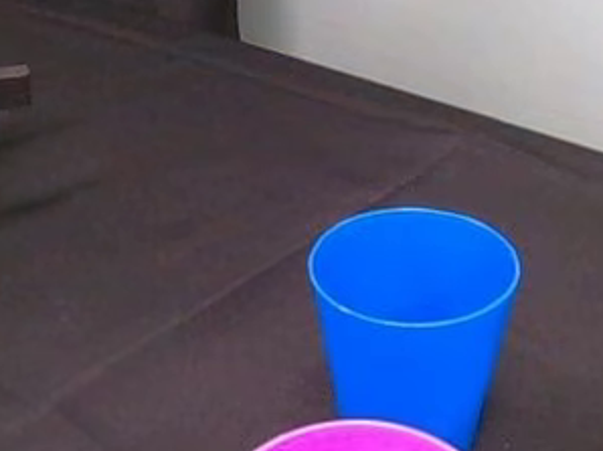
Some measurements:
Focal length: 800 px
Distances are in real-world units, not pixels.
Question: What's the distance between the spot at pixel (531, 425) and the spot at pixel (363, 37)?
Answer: About 712 millimetres

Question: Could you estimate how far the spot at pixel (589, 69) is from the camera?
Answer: About 743 millimetres

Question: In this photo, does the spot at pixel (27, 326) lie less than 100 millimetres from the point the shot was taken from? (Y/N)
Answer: N

